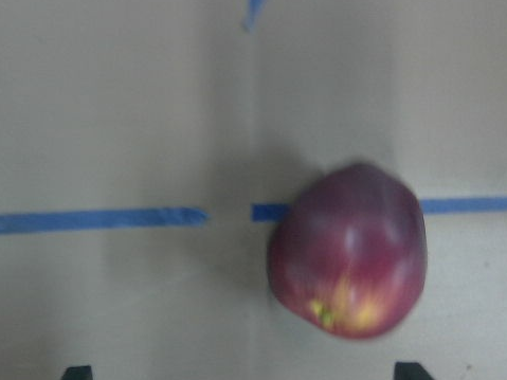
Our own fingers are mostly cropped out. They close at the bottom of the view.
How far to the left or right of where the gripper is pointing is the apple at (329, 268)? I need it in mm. Roughly 50mm right.
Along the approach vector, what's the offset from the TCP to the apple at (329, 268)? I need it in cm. That'd be 8.4cm.
